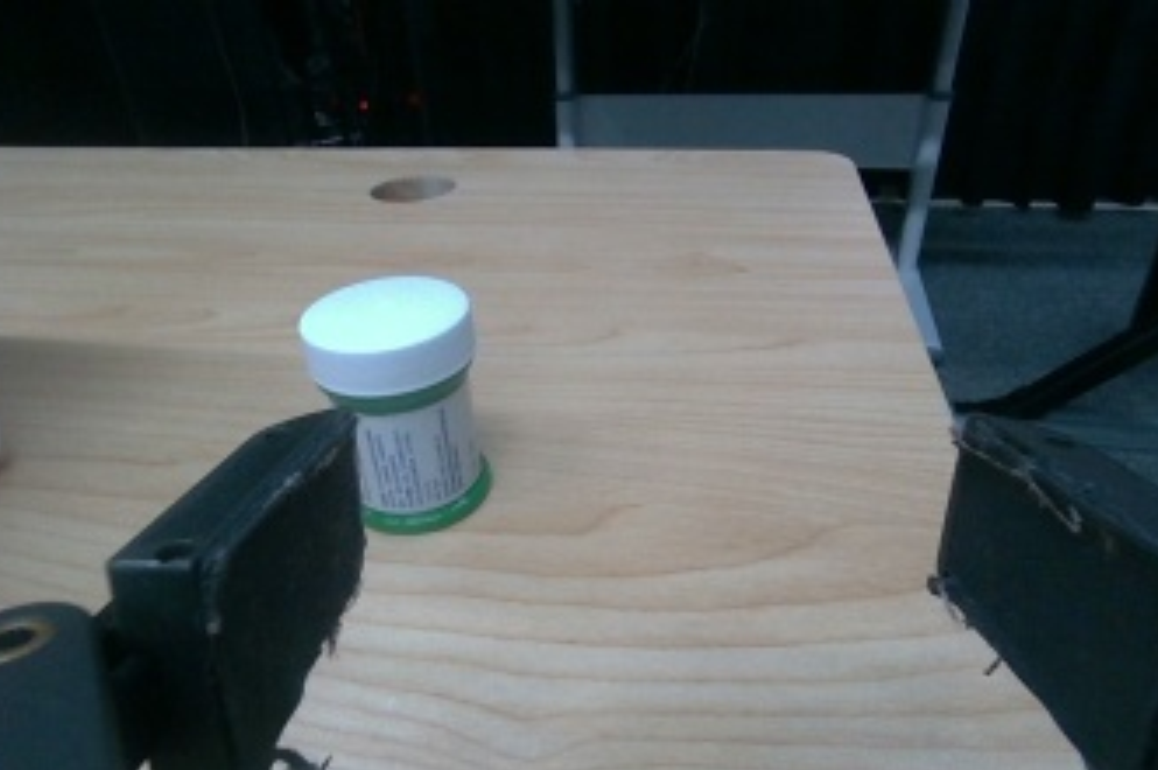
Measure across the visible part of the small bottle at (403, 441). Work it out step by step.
True size ≈ 6.4 cm
Opposite edges: (380, 278), (416, 531)
Size in the image = sqrt((416 - 380)^2 + (531 - 278)^2) = 256 px
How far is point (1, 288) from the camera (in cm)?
33.9
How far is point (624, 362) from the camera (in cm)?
26.0
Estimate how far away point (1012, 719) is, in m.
0.143
